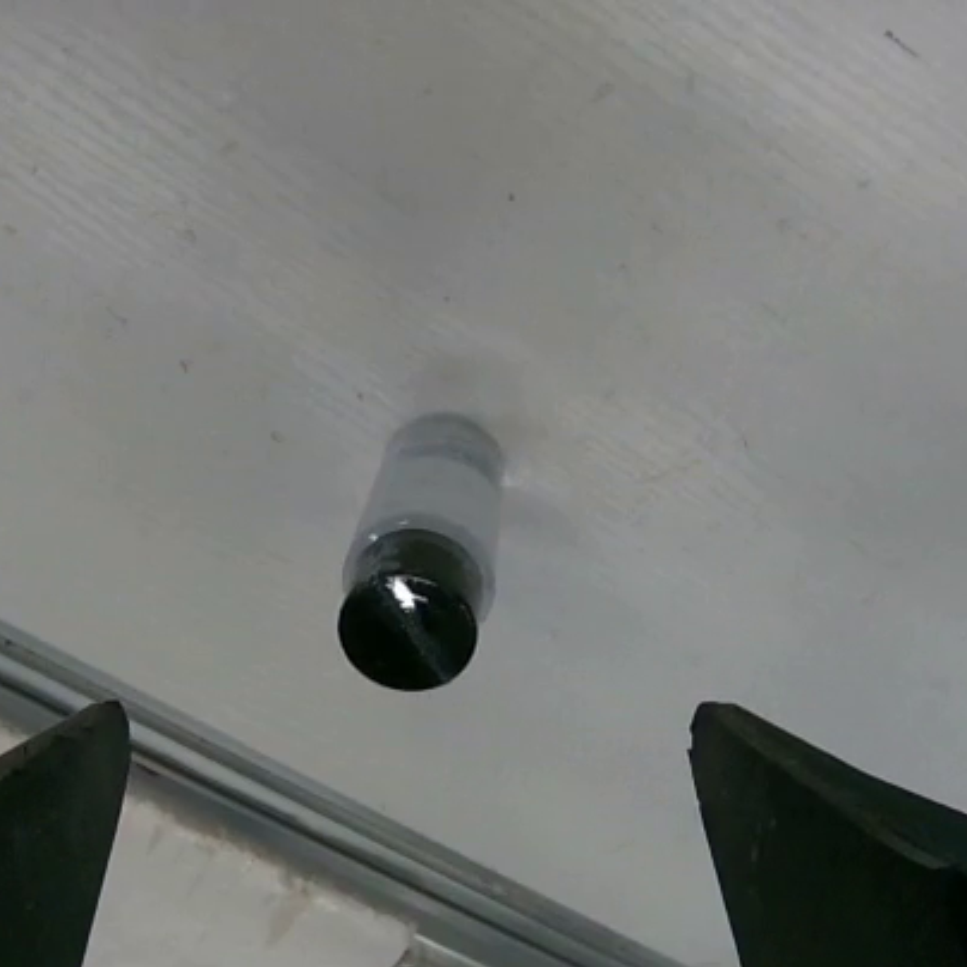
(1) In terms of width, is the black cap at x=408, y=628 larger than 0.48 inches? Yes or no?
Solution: Yes
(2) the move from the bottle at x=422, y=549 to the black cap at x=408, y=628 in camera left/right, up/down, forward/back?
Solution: 0.1 inches to the left, then 0.6 inches down, then 0.2 inches back
